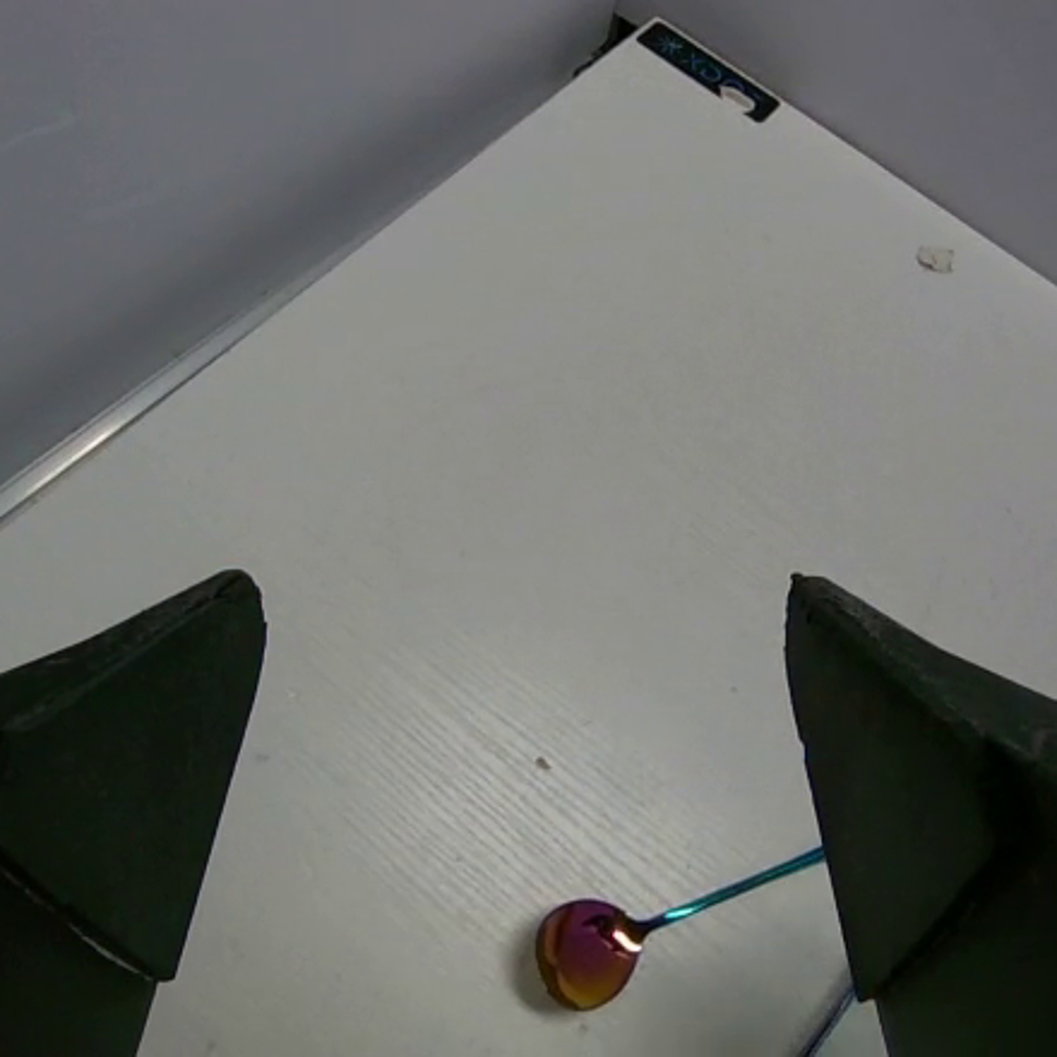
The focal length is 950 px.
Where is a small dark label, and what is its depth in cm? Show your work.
Location: (707, 78)
Endpoints: (645, 29), (771, 113)
Size in pixels = √((771 − 645)² + (113 − 29)²) = 151 px
True size ≈ 11.2 cm
Depth = focal length × true size / size in pixels = 950 × 11.2 / 151 = 70.5 cm
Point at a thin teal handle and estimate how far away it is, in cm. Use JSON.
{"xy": [741, 887], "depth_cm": 40.9}
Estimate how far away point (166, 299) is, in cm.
49.8
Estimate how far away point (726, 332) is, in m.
0.56
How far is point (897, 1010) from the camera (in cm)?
10.0
